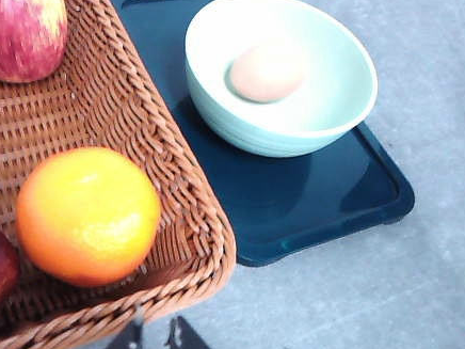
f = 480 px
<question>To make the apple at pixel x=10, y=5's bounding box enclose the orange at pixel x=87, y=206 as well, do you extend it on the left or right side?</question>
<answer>right</answer>
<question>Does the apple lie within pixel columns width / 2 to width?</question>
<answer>no</answer>
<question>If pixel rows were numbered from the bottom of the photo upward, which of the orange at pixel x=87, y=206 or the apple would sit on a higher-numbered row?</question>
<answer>the apple</answer>
